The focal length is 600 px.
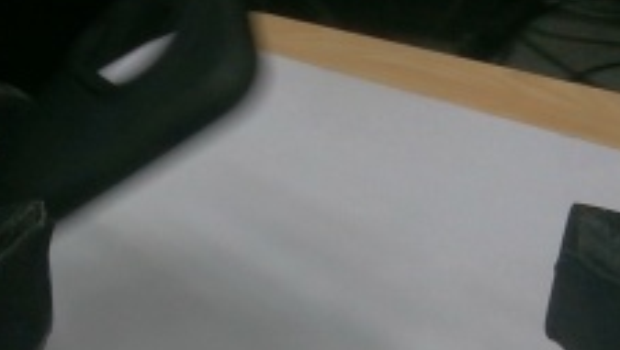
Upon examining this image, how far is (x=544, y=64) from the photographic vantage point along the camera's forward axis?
169.7cm

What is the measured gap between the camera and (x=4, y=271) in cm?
7.3

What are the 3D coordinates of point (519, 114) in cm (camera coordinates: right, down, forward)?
(15.5, -4.5, 47.4)

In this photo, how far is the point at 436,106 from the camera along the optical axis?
458 millimetres

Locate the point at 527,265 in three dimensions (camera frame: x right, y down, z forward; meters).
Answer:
(0.114, 0.048, 0.330)

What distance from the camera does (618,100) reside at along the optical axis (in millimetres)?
472

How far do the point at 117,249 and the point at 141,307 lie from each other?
0.057 m

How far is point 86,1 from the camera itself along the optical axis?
120.1cm

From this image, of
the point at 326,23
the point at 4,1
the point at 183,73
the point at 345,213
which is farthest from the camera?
the point at 326,23

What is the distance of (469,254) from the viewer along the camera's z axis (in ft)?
1.113

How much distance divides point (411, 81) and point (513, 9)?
1.383 meters

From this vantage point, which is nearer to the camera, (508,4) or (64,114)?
(64,114)

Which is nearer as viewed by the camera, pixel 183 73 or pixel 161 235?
pixel 183 73

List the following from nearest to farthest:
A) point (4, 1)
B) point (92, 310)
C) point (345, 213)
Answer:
point (92, 310) < point (345, 213) < point (4, 1)

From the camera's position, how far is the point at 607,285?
0.084 metres

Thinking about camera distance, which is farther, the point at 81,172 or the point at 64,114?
the point at 64,114

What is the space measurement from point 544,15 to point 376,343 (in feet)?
5.998

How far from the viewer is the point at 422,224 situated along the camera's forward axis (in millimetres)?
362

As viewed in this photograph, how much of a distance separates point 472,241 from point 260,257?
12.1 centimetres

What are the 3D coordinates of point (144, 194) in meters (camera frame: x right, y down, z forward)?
(-0.117, 0.014, 0.414)

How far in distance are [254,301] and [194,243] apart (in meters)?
0.065

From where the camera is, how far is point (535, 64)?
1.702 metres

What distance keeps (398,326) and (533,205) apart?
119 mm
